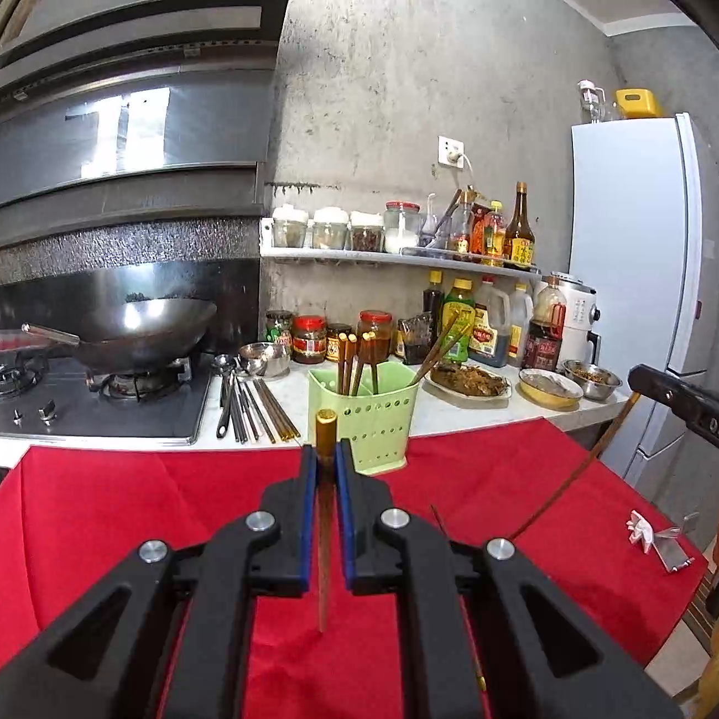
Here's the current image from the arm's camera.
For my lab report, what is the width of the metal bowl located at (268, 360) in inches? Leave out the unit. 4.6
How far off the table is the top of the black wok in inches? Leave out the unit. 6.3
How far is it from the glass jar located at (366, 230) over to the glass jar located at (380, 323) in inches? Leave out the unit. 9.6
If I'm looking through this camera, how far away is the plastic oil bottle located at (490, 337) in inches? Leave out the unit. 36.2
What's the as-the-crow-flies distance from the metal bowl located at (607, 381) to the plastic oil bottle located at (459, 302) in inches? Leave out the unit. 20.5
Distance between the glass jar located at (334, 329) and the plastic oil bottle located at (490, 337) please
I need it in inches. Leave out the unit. 18.3
